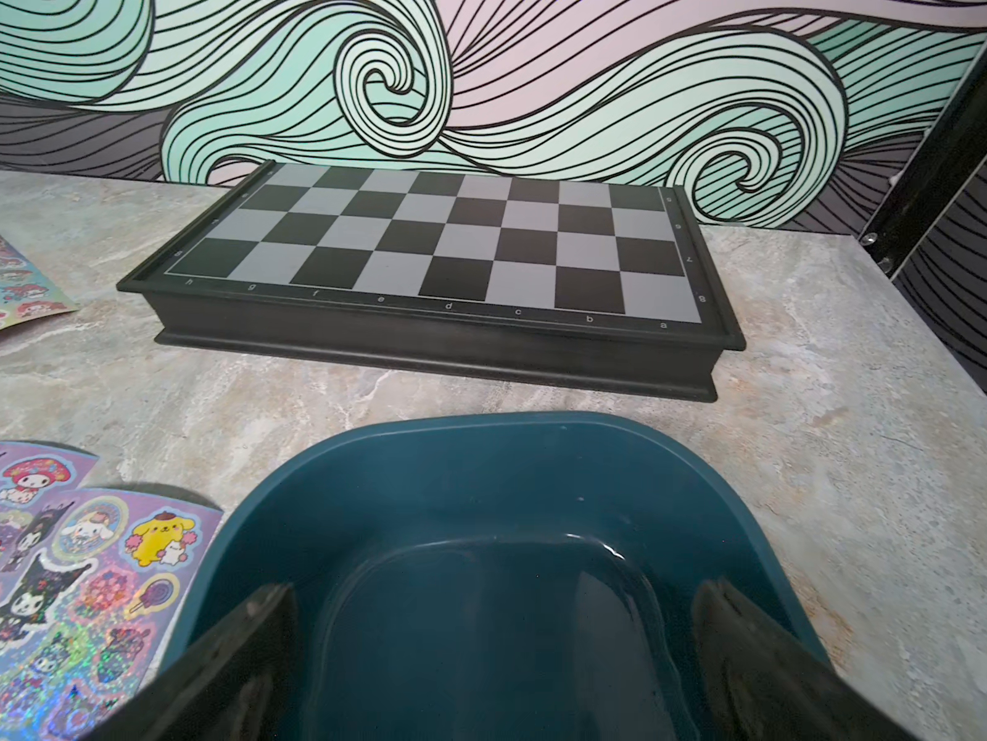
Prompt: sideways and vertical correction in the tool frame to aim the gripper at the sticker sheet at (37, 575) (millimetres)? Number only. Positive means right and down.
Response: (-188, 61)

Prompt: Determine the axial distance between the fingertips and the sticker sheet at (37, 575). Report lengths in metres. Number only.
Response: 0.054

